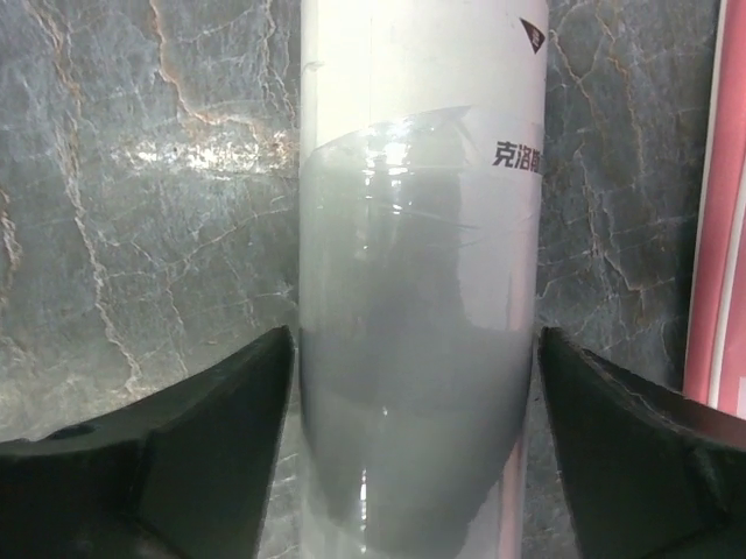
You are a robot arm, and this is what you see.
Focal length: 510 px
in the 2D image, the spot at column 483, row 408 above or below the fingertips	below
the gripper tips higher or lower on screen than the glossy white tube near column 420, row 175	lower
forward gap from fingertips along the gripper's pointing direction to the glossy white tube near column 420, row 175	8 mm
